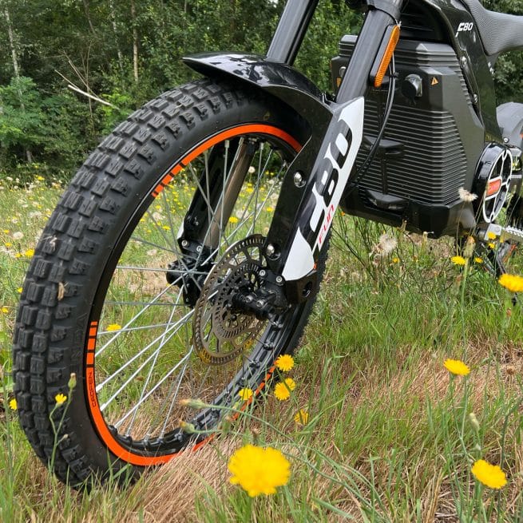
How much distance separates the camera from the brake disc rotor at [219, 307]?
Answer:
The camera is 1.24 m from the brake disc rotor at [219, 307].
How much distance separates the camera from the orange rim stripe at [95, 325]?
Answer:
The camera is 1.07 m from the orange rim stripe at [95, 325].
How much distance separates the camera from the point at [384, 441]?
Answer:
The camera is 1.18 m from the point at [384, 441].
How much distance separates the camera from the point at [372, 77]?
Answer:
The camera is 1.26 m from the point at [372, 77].
